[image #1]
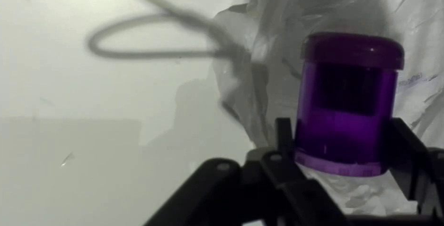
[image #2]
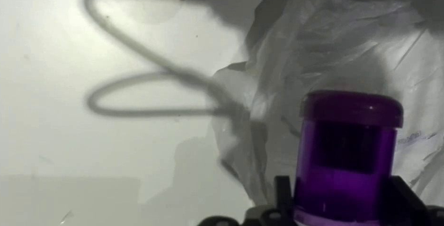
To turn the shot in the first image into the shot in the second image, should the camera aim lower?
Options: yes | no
no
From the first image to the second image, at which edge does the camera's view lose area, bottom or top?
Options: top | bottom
bottom
